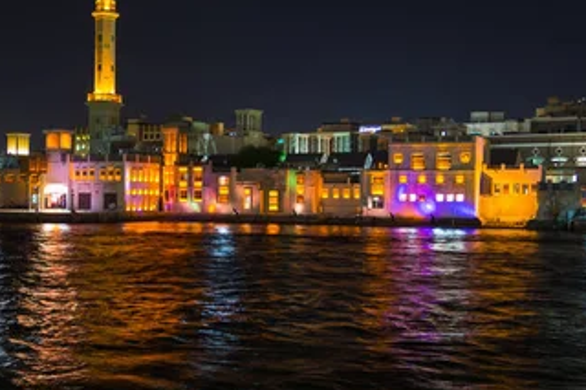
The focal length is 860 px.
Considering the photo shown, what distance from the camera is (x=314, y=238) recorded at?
54.2 metres

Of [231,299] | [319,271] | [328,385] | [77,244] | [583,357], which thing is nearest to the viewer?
[328,385]

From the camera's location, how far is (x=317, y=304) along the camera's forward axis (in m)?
22.6

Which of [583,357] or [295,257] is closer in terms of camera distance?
[583,357]

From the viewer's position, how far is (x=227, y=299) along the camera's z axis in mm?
23613

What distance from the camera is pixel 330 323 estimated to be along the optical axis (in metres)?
19.3

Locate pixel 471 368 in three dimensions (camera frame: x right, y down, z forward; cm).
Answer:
(297, 289, 1427)

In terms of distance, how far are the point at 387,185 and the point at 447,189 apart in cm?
559

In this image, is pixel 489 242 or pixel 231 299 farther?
pixel 489 242

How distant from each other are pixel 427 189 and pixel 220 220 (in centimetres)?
1847

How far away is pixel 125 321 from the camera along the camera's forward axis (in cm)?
1927

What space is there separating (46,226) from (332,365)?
5769 centimetres

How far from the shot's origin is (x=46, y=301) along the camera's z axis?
74.3 feet

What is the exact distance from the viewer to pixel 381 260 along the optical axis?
37.5 m

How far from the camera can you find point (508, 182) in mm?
74719

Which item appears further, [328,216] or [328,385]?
[328,216]

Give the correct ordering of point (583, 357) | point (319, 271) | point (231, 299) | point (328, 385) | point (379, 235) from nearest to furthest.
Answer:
point (328, 385) → point (583, 357) → point (231, 299) → point (319, 271) → point (379, 235)

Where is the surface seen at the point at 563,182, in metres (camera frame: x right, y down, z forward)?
(24.27, -1.13, 77.61)

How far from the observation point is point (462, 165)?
74384mm

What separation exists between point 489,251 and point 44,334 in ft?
100

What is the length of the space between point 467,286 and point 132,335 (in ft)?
43.9

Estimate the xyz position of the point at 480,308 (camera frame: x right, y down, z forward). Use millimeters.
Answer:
(4835, 2929, 22149)

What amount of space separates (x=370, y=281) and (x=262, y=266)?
651 centimetres
